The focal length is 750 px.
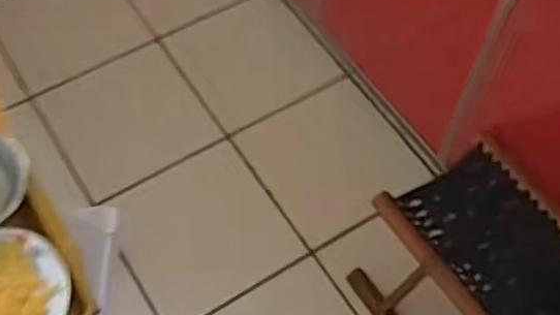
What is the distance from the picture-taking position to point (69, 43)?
1.724m

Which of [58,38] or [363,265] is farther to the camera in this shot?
[58,38]

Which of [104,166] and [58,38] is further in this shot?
[58,38]

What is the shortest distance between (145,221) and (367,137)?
49.1 centimetres

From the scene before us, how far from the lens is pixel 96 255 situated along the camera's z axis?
4.515 feet

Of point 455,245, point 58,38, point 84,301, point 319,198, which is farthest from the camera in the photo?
point 58,38

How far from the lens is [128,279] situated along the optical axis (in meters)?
1.383

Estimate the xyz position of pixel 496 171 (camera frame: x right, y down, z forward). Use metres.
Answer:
(0.337, 0.022, 1.182)

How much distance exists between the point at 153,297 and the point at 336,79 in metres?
0.620

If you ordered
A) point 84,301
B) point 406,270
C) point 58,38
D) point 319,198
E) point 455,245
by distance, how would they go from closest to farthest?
point 84,301 < point 455,245 < point 406,270 < point 319,198 < point 58,38

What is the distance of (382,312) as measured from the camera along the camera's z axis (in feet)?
4.517

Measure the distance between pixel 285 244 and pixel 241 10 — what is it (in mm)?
631

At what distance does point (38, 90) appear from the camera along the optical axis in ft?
5.393

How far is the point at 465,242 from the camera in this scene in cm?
113.0

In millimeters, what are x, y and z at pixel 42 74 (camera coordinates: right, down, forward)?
(-533, -185, 1670)

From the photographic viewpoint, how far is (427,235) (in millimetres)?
1123

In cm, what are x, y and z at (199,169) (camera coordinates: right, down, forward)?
(-16.4, 2.5, 152.7)

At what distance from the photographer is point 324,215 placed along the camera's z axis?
1.511 m

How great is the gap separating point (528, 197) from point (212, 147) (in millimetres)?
662

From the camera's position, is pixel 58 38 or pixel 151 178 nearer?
pixel 151 178

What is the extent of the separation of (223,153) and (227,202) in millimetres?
113

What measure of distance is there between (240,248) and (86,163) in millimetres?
359

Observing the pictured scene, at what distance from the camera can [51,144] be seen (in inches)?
59.95
